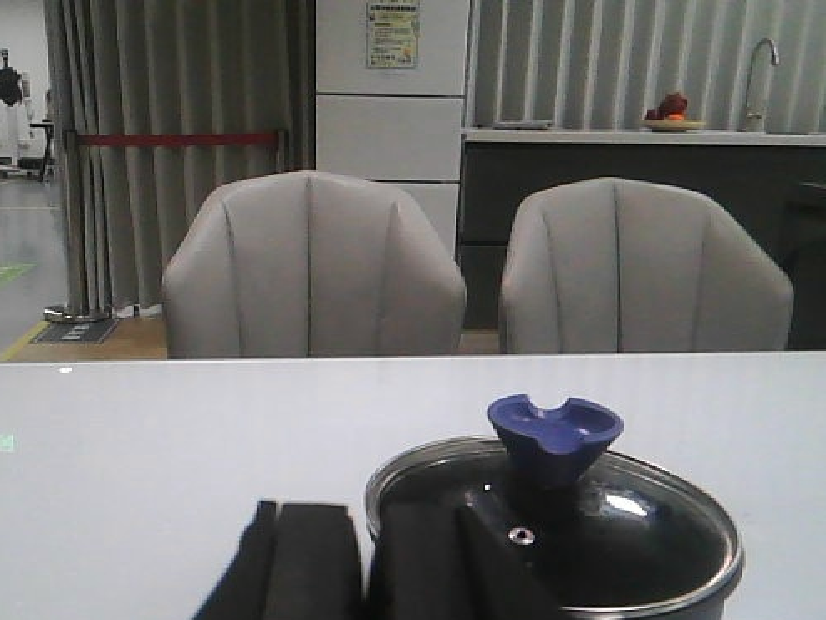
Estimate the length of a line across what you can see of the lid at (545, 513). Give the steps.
Actual span ~ 17.2 cm
Edges: (399, 455), (727, 585)
Apparent span = sqrt((727 - 399)**2 + (585 - 455)**2) = 353 px
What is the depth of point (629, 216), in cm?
137.8
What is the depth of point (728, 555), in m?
0.355
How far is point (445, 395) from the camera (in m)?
0.798
